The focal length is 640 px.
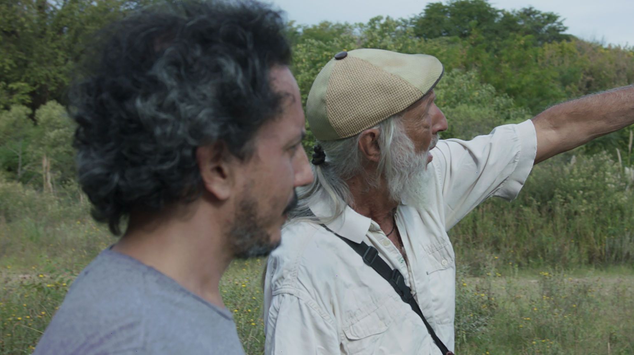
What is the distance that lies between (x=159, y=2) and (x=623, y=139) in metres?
13.6

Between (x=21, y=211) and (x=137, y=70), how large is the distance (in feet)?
31.7

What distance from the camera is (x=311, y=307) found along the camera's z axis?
6.59 feet

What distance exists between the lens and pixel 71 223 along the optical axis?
935cm

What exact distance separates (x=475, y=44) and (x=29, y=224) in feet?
54.4

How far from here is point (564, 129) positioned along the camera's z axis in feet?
8.43

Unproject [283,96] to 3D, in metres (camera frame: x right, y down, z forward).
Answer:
(-0.07, -0.17, 1.32)

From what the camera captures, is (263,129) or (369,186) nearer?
(263,129)

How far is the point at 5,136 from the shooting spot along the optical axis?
1561 centimetres

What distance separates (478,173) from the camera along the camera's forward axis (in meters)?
2.51

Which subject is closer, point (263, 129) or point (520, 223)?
point (263, 129)

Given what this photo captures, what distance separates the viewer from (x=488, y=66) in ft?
51.3

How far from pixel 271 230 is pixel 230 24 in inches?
17.1

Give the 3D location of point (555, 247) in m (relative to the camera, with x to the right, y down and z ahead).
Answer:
(2.69, 0.79, 7.23)

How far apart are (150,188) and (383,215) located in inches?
53.0

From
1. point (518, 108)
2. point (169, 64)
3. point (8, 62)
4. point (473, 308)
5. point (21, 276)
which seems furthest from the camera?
point (8, 62)

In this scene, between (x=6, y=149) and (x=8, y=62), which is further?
(x=8, y=62)

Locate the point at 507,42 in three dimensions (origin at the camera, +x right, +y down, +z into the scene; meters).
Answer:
(5.16, -3.65, 17.33)

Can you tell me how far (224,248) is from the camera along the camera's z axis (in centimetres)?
129

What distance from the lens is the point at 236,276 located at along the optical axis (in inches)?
246

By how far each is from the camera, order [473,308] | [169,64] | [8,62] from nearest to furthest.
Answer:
[169,64] → [473,308] → [8,62]

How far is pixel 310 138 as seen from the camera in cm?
1040

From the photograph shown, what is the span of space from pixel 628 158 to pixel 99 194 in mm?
10980
